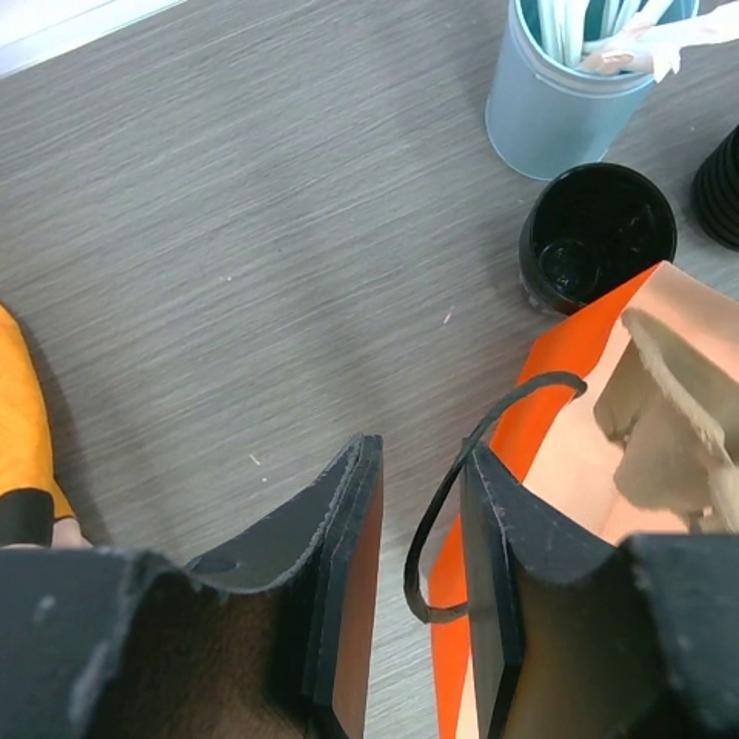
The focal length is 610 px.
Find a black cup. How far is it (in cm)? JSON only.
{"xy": [601, 227], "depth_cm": 41.2}
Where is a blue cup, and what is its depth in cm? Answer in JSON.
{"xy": [556, 116], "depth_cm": 38.7}
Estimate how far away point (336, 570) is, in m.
0.074
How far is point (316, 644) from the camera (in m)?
0.061
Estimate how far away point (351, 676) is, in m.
0.090
